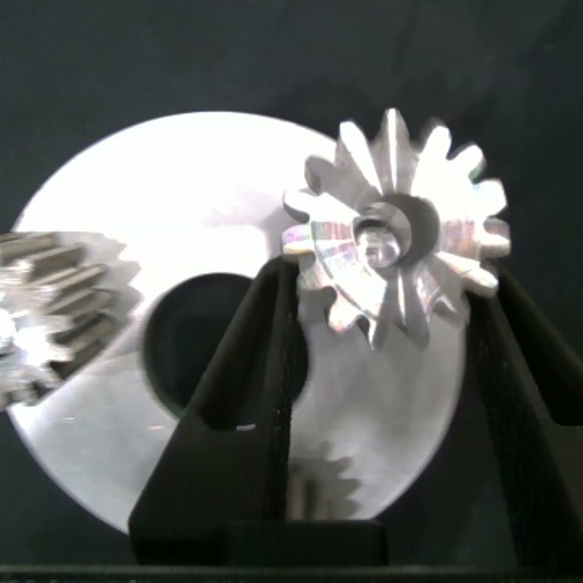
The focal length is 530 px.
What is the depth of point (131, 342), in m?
0.155
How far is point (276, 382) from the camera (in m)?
0.084
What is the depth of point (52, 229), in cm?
14.9
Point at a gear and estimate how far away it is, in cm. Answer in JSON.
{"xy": [392, 242], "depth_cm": 9.8}
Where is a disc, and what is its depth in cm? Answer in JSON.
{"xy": [165, 196], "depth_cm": 14.7}
